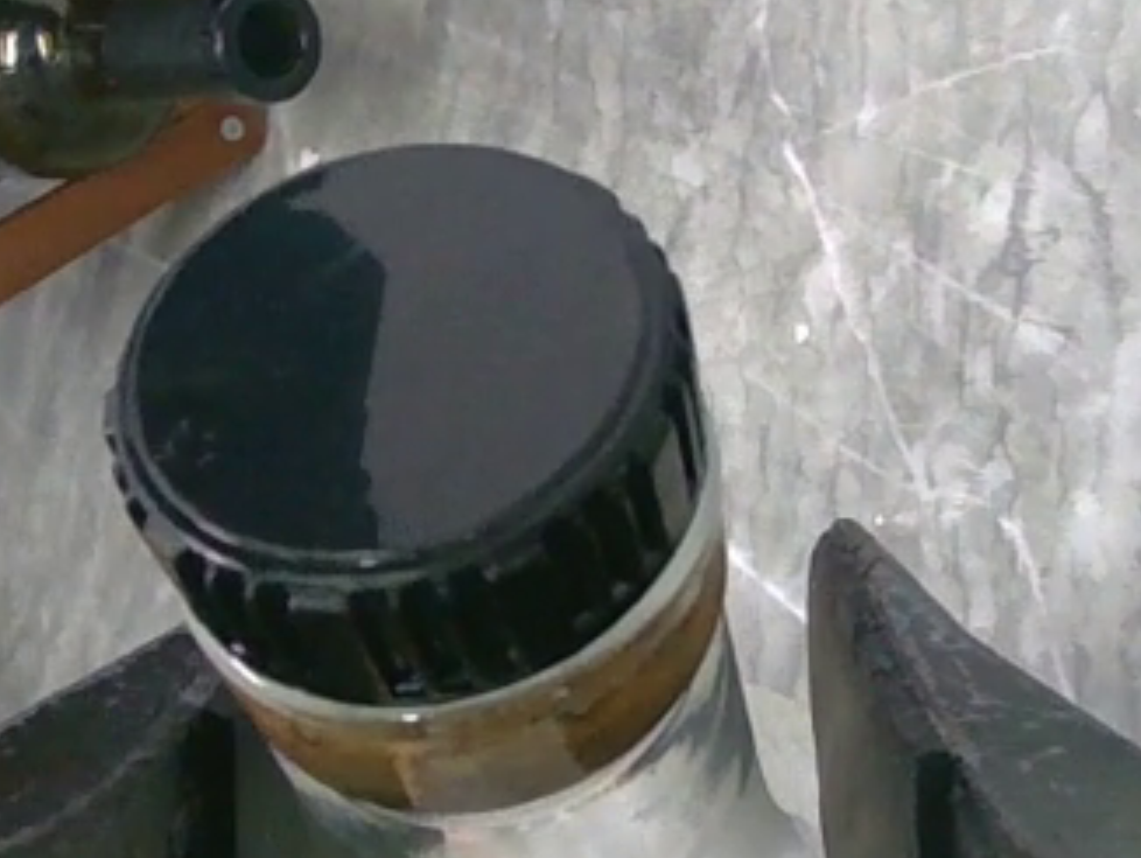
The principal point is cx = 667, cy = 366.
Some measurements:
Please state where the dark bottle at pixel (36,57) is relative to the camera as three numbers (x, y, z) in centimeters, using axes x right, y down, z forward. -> (-17.0, -8.3, 40.5)
